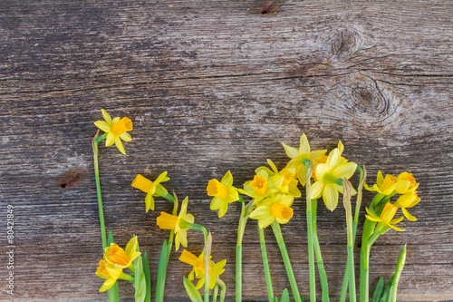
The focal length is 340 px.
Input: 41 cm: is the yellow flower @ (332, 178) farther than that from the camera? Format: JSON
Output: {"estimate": false}
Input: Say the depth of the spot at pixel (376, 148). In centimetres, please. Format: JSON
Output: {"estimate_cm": 34.1}
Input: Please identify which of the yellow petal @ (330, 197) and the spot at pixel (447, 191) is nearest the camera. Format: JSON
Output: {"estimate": "yellow petal @ (330, 197)"}
